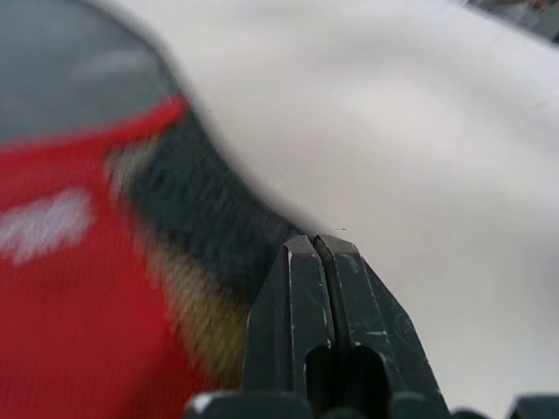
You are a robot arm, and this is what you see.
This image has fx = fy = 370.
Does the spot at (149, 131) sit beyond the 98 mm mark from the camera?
Yes

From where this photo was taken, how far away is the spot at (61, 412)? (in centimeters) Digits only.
8

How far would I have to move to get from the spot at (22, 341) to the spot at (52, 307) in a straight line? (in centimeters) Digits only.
1

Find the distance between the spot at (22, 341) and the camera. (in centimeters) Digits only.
9

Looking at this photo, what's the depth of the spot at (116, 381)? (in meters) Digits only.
0.09

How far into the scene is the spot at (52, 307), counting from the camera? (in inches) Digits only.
4

